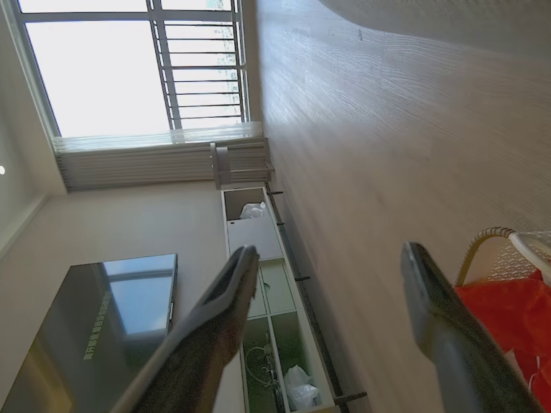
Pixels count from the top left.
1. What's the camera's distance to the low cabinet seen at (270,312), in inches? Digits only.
71.0
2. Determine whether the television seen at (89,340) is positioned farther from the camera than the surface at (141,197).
No
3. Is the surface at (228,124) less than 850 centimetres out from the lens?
Yes
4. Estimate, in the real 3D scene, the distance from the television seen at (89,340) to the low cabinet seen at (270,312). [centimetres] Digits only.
101.4
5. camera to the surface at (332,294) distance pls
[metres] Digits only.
1.764
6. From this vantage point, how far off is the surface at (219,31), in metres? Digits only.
3.441
